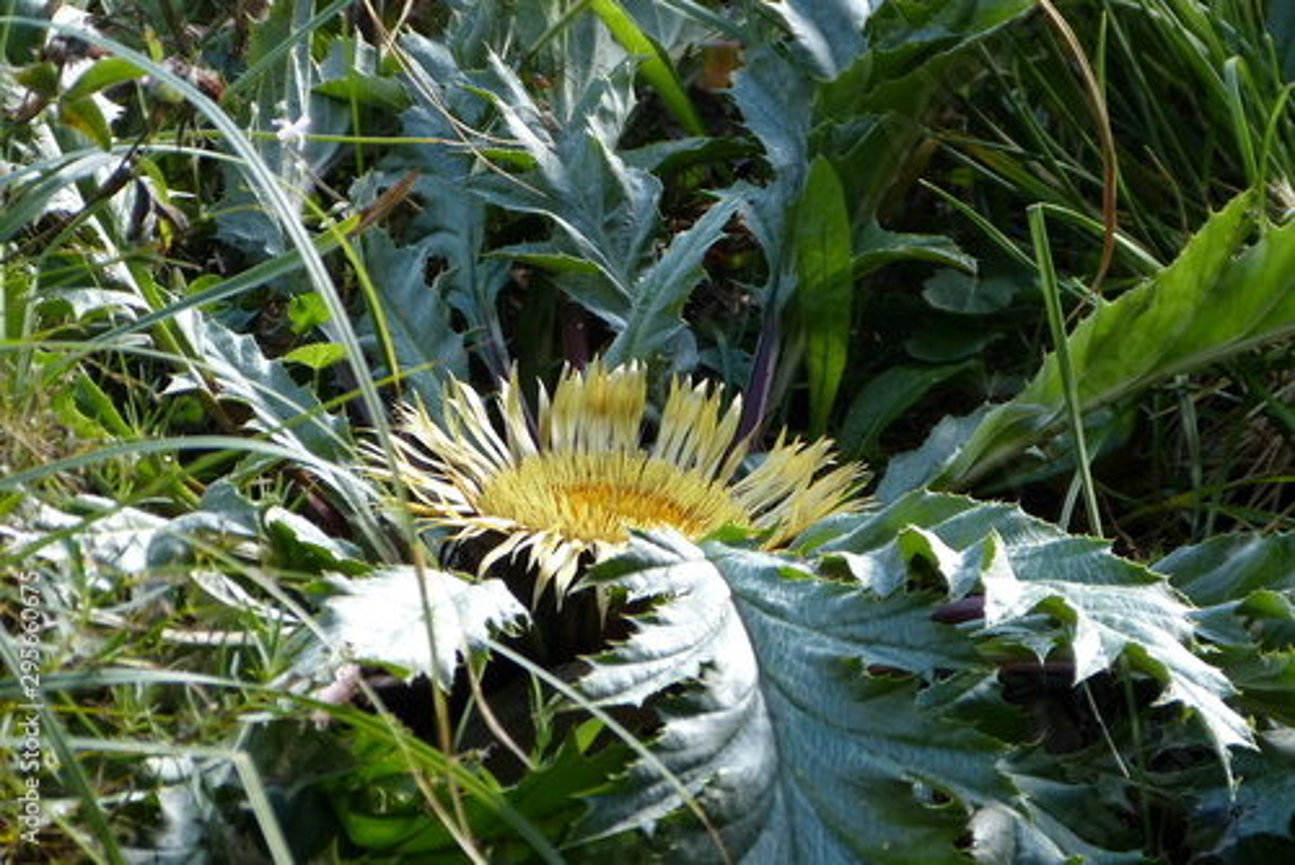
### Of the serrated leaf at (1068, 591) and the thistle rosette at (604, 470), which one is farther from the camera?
the thistle rosette

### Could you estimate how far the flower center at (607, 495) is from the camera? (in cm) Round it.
63 cm

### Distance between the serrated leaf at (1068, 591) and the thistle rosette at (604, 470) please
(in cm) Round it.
14 cm

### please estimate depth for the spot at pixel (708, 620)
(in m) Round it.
0.54 m

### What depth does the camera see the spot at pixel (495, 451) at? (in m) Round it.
0.66 m

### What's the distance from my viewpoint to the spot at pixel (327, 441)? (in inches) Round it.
25 in

